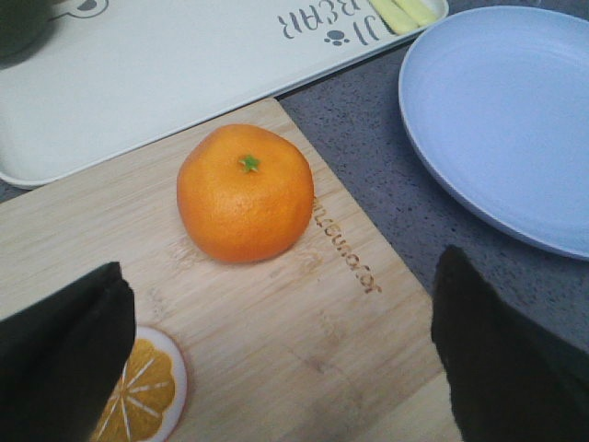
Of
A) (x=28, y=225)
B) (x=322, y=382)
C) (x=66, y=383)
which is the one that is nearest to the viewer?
(x=66, y=383)

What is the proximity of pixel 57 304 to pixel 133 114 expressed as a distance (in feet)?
0.859

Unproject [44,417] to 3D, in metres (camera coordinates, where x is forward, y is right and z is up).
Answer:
(0.070, -0.039, -0.034)

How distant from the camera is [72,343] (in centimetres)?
7.7

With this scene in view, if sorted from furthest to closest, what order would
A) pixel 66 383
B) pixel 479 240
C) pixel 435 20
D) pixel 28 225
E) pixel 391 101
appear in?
pixel 435 20 > pixel 391 101 > pixel 479 240 > pixel 28 225 > pixel 66 383

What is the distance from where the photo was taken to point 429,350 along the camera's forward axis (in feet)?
0.763

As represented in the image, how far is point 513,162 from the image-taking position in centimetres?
31.6

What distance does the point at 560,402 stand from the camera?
6.5cm

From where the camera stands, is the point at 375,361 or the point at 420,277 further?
the point at 420,277

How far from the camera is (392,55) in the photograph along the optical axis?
1.221ft

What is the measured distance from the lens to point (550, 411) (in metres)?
0.067

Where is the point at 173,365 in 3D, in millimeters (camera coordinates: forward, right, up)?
(219, -59, -79)

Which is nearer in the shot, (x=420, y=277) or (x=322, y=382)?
(x=322, y=382)

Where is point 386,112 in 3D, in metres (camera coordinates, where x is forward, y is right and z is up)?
(0.338, 0.069, 0.066)

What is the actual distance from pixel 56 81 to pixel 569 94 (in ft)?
1.271

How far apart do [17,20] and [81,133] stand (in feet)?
0.307

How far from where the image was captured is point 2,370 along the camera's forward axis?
0.062 metres

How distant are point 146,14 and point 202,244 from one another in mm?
243

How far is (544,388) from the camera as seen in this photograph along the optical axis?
0.069 meters

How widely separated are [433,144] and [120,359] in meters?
0.269

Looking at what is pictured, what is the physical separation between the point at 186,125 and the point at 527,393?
0.874 ft

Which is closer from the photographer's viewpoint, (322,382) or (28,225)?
(322,382)

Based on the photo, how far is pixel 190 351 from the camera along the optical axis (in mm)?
227
